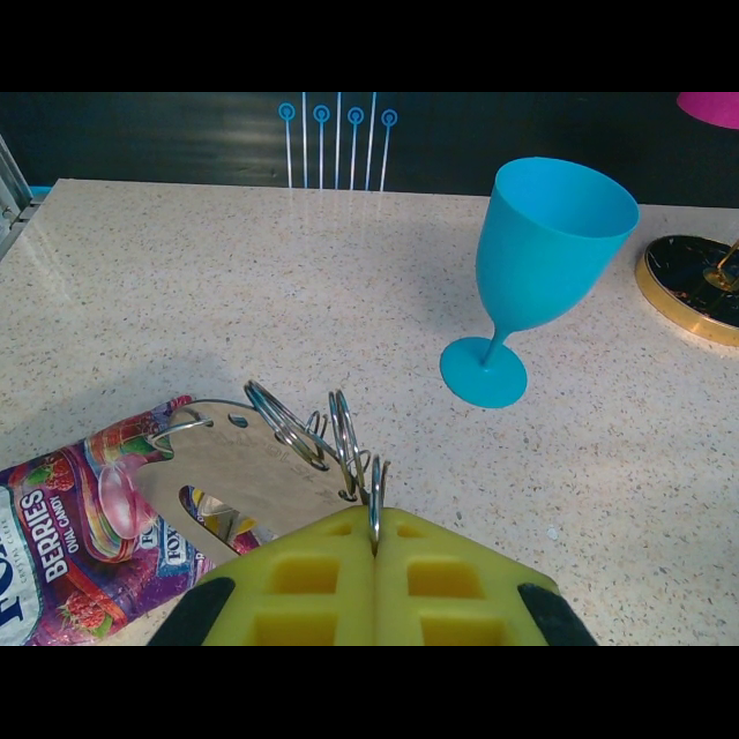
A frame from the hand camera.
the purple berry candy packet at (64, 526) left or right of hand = left
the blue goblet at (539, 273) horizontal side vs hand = right
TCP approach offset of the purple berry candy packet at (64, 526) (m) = 0.112
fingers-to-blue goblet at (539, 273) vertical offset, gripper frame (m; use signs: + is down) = -0.005
